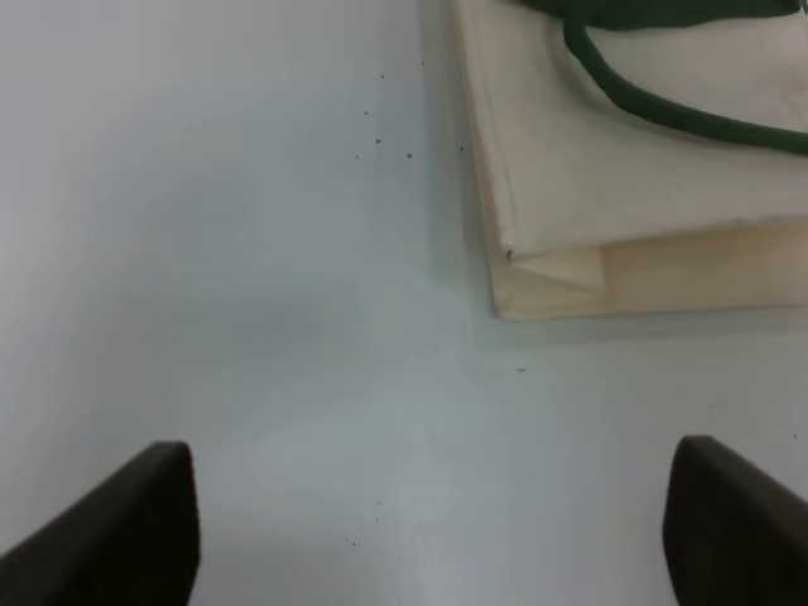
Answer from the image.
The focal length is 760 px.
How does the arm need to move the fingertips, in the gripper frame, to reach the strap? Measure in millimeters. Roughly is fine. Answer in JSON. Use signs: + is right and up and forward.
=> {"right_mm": 123, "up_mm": 14, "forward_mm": 348}
